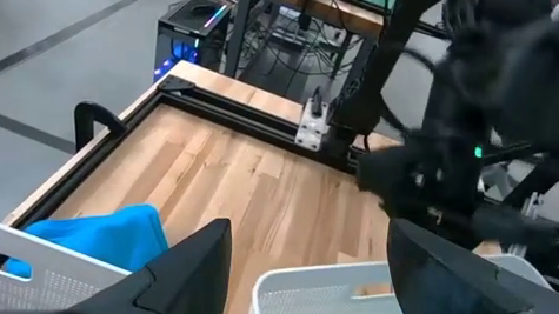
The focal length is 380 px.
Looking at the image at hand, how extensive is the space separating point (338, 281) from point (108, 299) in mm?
317

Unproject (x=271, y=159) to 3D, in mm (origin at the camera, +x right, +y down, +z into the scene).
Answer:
(-16, 5, 750)

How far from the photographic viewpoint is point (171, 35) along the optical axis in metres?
1.950

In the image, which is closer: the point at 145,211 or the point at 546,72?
the point at 546,72

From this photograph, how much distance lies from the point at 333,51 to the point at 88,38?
5.760 ft

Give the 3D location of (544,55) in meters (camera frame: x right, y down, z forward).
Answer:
(0.172, -0.066, 0.248)

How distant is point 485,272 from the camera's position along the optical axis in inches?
2.84

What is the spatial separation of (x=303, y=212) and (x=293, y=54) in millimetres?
2392

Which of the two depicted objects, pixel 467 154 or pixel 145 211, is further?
pixel 145 211

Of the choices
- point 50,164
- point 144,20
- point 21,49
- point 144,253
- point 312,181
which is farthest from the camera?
point 144,20

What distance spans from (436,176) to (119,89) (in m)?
2.338

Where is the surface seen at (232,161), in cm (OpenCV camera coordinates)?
(-8.8, 0.9, 71.2)

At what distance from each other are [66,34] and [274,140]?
2496mm

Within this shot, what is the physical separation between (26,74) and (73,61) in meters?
0.301

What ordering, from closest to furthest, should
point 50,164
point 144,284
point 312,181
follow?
point 144,284 < point 312,181 < point 50,164

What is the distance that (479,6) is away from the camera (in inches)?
12.00

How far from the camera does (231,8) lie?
7.244ft

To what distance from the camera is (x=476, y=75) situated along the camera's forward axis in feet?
0.952

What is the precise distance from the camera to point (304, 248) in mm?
603

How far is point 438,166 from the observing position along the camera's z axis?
31.3 cm

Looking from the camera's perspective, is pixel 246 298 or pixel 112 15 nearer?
pixel 246 298

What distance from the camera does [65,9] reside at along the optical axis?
288.4cm

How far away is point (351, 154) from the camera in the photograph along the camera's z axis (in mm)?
784
